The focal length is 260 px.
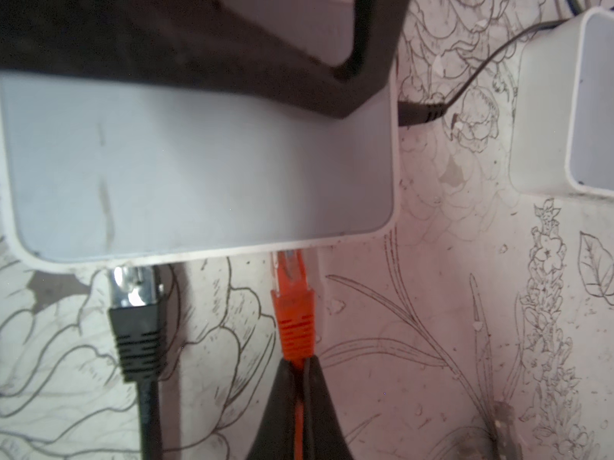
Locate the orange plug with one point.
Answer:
[292,303]

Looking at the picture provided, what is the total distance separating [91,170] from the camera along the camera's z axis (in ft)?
0.198

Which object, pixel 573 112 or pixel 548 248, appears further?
pixel 548 248

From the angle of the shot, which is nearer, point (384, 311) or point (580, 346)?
point (384, 311)

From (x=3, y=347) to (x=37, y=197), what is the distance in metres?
0.051

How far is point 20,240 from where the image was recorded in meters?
0.058

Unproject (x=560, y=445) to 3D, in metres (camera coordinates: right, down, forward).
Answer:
(0.141, 0.112, 0.154)

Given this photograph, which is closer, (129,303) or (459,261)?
(129,303)

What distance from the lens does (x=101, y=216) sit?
0.062m

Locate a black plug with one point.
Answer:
(136,318)

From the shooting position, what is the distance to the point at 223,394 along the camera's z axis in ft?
0.312

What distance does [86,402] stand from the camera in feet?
0.269

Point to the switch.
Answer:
(194,167)

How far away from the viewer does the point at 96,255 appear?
0.205ft

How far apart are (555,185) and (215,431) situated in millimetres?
164

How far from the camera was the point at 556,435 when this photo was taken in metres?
0.152

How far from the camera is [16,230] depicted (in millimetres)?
58

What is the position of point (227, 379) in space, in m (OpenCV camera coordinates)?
(-0.029, 0.051, 0.095)

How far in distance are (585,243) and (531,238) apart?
41 millimetres

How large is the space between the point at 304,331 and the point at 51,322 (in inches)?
3.09
